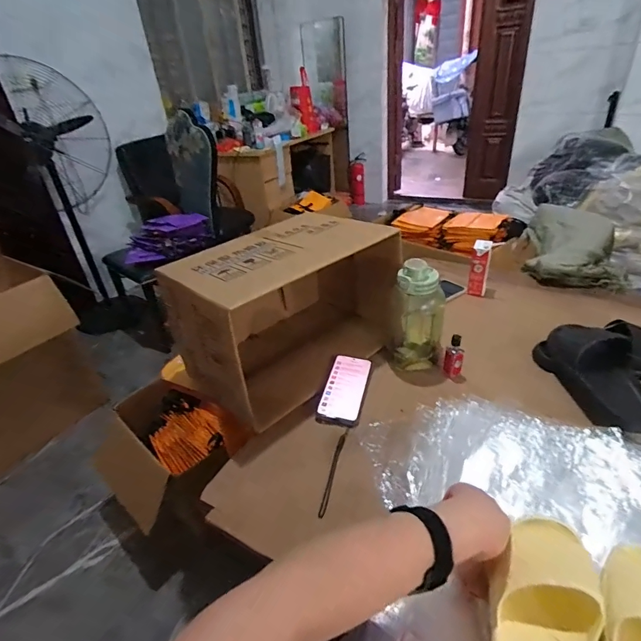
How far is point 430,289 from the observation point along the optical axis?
73.9 cm

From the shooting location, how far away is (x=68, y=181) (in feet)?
6.724

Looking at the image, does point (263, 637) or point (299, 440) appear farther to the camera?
point (299, 440)

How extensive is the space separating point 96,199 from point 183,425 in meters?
1.493

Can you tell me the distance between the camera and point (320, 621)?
1.024ft

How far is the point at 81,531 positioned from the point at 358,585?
54.43 inches

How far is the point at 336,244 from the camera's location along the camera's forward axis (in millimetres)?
767

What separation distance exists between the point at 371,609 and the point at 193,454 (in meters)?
1.116

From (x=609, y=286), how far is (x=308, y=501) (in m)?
0.989

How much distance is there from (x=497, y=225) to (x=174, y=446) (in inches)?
83.16

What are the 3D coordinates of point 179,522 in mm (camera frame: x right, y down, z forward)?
(-389, 558, 1107)

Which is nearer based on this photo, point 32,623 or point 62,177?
point 32,623

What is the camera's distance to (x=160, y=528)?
3.554 feet

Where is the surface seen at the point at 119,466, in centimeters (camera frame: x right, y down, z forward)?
(-70.5, 51.2, 140.5)

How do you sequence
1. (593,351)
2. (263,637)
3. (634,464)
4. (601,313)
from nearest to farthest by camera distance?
(263,637), (634,464), (593,351), (601,313)

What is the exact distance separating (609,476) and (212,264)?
0.714 metres

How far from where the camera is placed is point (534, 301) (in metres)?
1.067

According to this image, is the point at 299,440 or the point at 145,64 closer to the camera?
the point at 299,440

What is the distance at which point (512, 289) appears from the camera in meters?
1.107

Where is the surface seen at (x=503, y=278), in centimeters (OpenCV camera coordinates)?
(52.4, -12.0, 115.0)

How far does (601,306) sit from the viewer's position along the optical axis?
103.2cm

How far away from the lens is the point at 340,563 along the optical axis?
0.330 m

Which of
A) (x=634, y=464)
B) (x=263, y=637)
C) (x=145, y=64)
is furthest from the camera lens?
(x=145, y=64)
